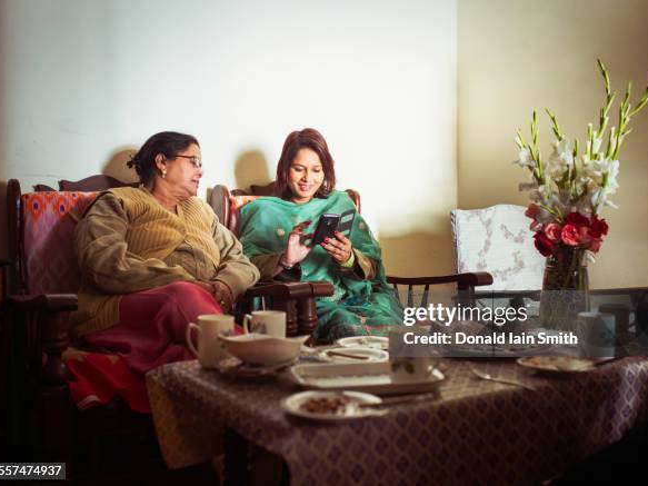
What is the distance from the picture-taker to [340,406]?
3.27 ft

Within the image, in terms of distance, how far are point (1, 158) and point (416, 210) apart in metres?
2.06

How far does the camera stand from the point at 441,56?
361cm

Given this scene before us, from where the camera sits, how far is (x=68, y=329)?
6.63 ft

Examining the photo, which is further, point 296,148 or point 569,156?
point 296,148

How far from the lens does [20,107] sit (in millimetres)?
2349

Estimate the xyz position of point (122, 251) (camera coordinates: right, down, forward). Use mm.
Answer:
(-651, 29, 2079)

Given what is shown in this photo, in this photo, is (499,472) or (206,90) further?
(206,90)

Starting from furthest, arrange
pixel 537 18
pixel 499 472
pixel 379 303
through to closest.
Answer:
pixel 537 18 > pixel 379 303 > pixel 499 472

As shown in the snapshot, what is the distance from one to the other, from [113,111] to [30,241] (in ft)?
2.18

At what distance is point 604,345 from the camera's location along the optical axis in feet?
4.62

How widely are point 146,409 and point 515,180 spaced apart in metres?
2.27

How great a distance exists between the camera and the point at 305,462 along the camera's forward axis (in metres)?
0.93

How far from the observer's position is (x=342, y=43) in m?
3.23

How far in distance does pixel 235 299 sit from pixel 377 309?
0.58m

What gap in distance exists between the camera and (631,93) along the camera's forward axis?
2.75 meters

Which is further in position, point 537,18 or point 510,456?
point 537,18

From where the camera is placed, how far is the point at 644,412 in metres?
1.35

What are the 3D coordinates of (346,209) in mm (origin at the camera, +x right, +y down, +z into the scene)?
(97, -145, 2784)

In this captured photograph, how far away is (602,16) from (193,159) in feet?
6.34

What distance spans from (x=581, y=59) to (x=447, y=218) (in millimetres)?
1091

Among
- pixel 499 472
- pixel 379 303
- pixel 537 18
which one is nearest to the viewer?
pixel 499 472

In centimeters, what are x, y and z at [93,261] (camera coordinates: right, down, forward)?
(-73, 6, 204)
